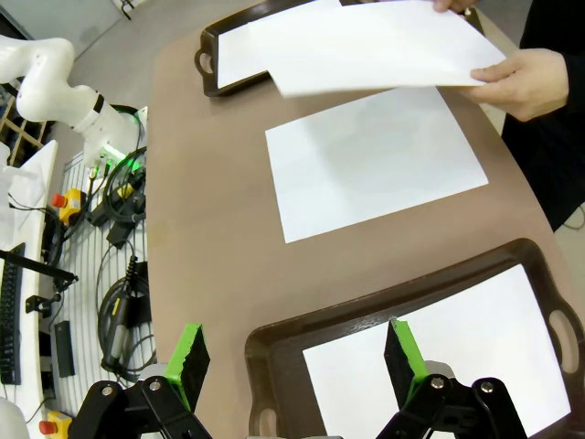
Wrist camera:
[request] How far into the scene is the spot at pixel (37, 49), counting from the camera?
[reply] approximately 50.3 centimetres
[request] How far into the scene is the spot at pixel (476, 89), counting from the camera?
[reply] approximately 27.3 centimetres
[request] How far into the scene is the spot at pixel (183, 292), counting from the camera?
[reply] approximately 47.9 centimetres
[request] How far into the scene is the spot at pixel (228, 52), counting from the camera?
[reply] approximately 65.8 centimetres
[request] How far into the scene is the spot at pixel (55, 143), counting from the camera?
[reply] approximately 98.0 centimetres
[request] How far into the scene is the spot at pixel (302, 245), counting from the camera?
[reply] approximately 44.8 centimetres
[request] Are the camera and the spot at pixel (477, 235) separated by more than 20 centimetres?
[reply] yep
